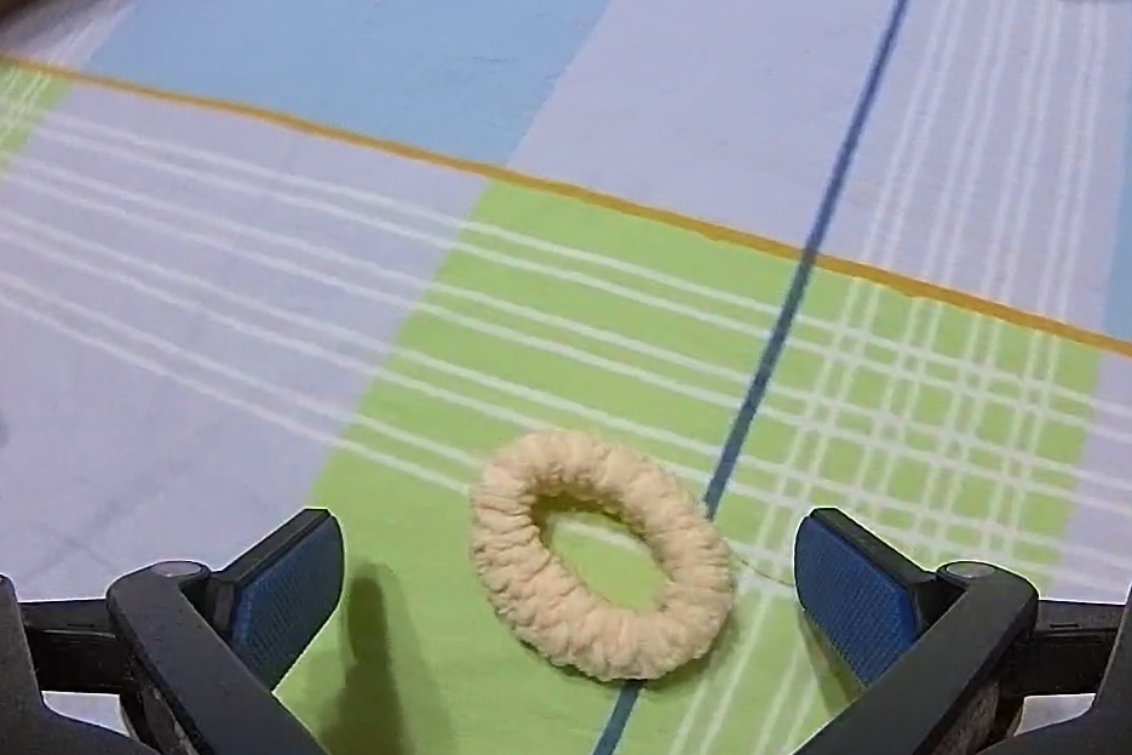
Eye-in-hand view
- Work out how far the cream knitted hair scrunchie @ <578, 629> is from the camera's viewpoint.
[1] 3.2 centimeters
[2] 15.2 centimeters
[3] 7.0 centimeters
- 2
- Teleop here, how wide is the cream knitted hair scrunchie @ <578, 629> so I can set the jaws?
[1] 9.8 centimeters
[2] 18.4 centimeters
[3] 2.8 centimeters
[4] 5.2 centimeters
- 4
